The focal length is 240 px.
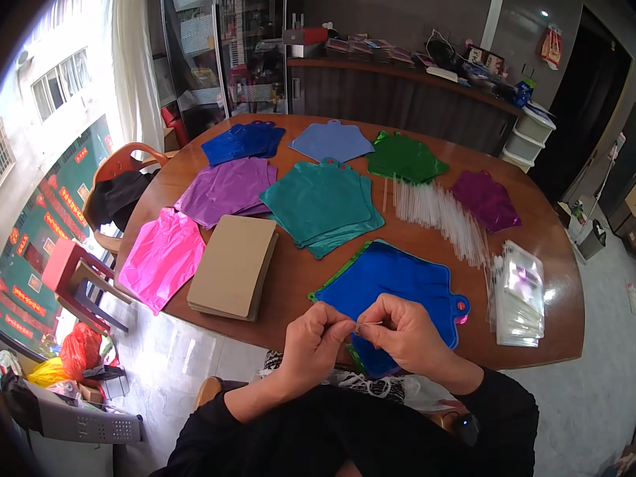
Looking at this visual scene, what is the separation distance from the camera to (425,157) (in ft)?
2.118

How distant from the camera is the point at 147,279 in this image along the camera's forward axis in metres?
0.407

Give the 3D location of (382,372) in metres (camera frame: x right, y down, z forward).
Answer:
(0.094, 0.204, 0.321)

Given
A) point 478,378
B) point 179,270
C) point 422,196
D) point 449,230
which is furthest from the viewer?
point 422,196

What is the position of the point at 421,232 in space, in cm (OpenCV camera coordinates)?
(21.4, -1.3, 47.7)

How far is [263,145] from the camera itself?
2.184 feet

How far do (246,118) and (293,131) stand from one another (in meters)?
0.232

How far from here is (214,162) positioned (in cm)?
62.5

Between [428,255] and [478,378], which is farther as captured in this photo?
[428,255]

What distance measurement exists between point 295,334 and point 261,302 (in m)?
0.174

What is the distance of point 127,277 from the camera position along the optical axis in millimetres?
412

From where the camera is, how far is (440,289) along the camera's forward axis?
1.306 feet

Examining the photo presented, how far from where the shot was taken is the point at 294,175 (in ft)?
1.896

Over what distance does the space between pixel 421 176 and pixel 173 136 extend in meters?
1.765

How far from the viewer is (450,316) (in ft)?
1.201

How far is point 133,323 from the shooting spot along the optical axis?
111.6 centimetres

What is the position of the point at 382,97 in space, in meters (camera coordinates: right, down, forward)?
(0.353, -0.813, 1.195)

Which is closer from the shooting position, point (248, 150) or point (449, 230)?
point (449, 230)

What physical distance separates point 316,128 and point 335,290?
21.48 inches

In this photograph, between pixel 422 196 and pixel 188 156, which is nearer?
pixel 422 196

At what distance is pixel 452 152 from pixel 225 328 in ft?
2.600

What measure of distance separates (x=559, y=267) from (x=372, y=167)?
634mm

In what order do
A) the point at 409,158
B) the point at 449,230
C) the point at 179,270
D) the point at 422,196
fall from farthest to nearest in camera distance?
the point at 409,158 > the point at 422,196 > the point at 449,230 > the point at 179,270
